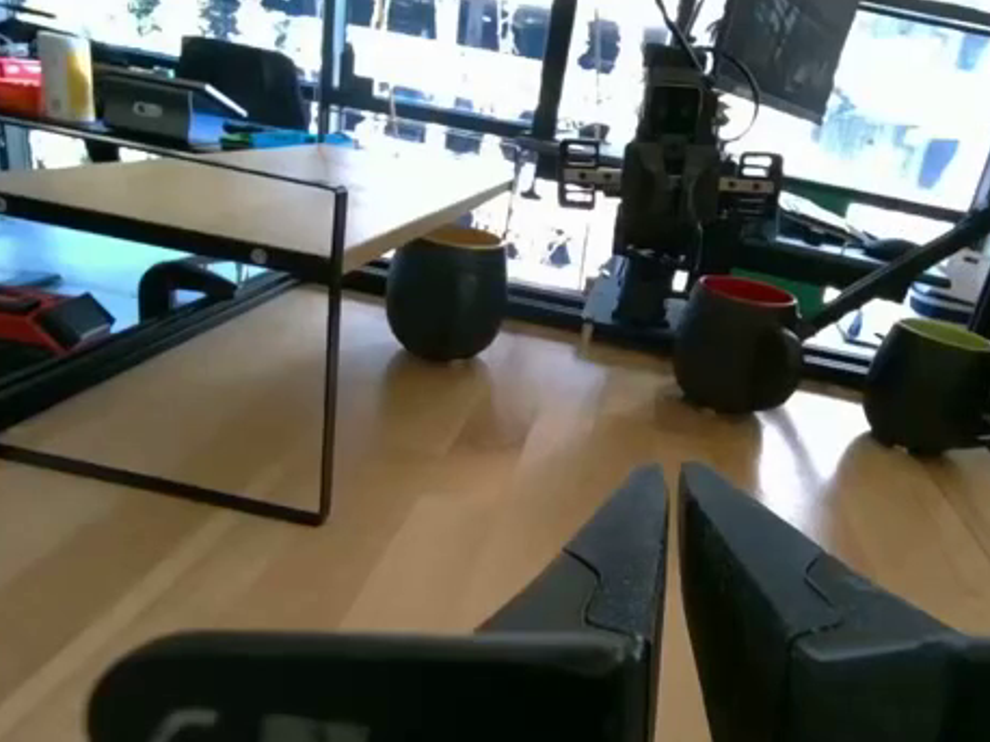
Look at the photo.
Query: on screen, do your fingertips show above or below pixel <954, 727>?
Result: Above
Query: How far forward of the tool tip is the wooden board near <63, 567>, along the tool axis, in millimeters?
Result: 168 millimeters
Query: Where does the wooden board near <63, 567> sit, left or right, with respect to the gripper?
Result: Left
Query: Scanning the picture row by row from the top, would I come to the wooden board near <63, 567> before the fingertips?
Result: No
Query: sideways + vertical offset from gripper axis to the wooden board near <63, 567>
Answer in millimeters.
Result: Left: 256 millimeters / down: 139 millimeters
